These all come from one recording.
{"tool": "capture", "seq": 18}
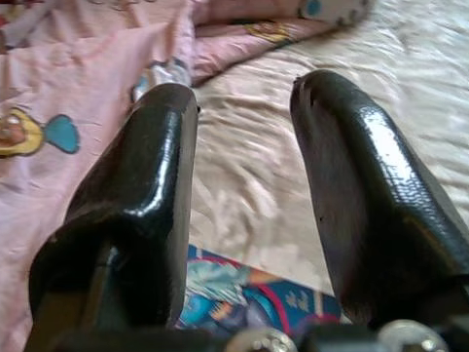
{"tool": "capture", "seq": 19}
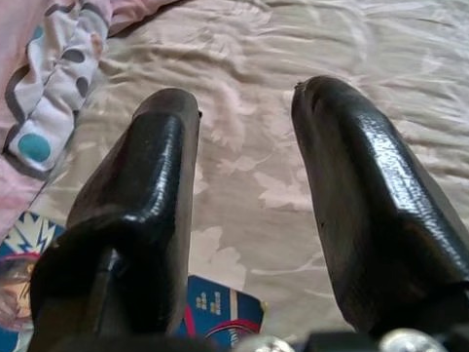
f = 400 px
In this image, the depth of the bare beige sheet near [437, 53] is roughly 49.4 centimetres.
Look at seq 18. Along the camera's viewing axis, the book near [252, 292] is 37.1 centimetres out.
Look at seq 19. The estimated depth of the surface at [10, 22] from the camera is 43.3 centimetres.
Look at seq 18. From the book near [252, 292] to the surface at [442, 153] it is 34.1 centimetres.
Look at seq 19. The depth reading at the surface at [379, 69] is 47.4 centimetres.
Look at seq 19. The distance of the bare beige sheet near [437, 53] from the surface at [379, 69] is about 9.0 centimetres.
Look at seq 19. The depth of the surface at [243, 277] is 32.1 centimetres.
